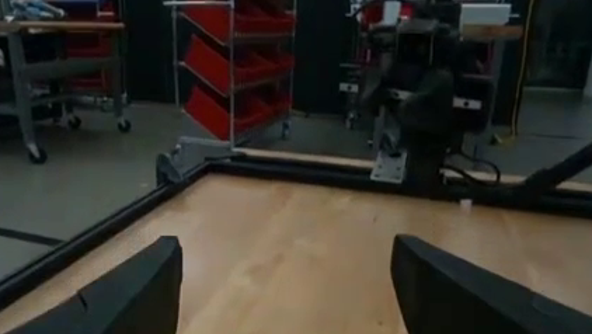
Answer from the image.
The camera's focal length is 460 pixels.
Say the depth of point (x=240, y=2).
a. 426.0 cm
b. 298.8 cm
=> b
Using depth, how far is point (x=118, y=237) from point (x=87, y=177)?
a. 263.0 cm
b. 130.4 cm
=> a
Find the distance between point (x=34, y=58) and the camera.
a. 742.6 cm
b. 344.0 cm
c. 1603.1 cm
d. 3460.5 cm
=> b
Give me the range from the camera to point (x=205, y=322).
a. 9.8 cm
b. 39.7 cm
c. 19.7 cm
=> b
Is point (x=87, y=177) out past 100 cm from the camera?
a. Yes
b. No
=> a
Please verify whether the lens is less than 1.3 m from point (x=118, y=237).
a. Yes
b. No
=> a
